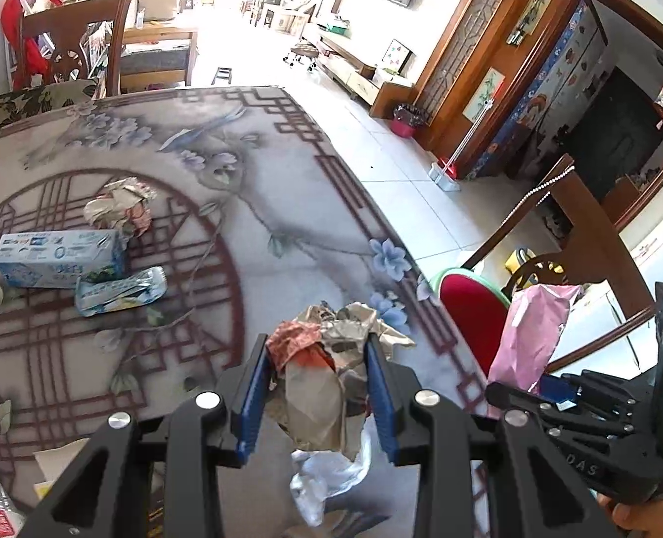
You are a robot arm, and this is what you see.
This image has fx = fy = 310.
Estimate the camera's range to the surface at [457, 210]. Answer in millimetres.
2009 millimetres

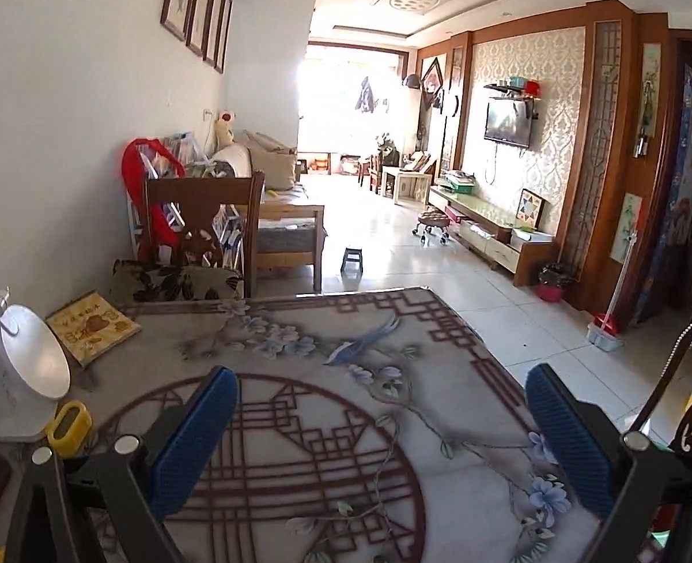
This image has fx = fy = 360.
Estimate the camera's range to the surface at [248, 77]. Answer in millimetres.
2986 millimetres

